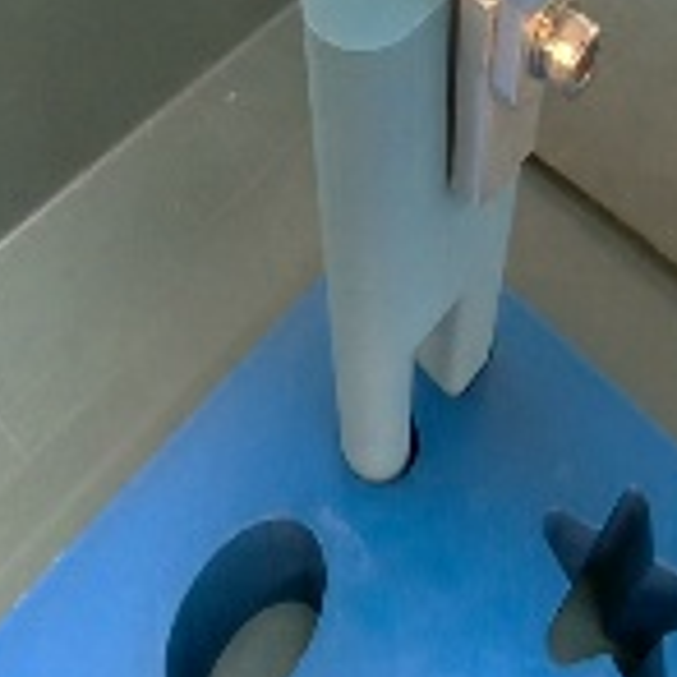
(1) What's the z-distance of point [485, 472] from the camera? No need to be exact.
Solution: 0.21 m
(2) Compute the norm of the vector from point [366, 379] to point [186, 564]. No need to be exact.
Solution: 0.06 m
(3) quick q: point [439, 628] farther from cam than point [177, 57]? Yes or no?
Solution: No
